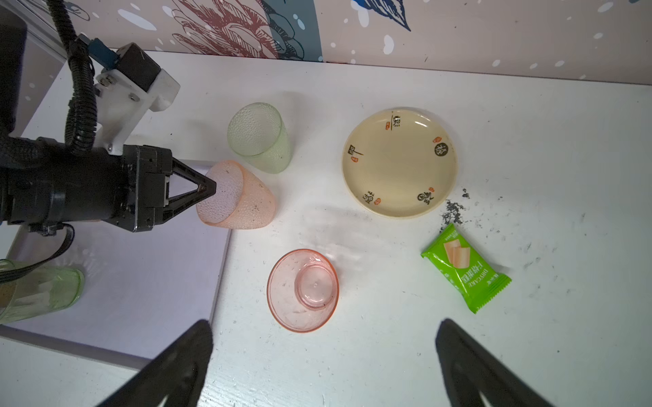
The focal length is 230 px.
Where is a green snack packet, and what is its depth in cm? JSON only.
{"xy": [465, 268], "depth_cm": 26.1}
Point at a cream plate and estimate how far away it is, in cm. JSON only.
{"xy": [398, 162], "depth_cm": 32.6}
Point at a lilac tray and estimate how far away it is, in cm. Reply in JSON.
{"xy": [148, 282], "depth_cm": 33.4}
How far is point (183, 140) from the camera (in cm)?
40.1
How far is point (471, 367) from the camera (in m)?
0.073
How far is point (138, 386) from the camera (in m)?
0.062
